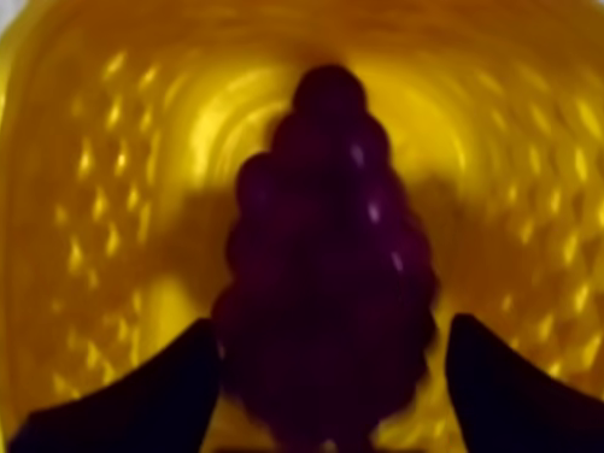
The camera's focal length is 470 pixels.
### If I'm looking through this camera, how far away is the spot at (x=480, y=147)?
Maybe 7.2 inches.

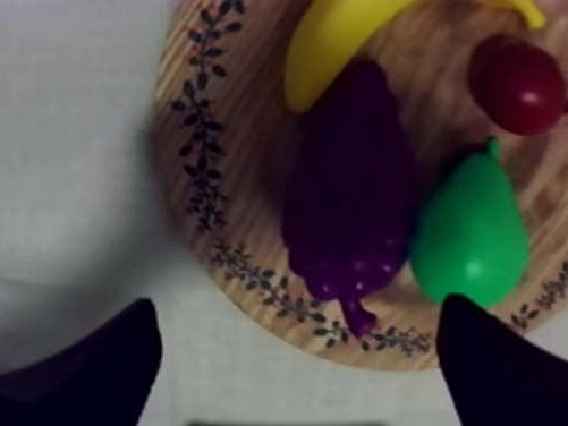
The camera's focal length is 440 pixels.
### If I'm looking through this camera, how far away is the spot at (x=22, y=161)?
Maybe 8.8 inches.

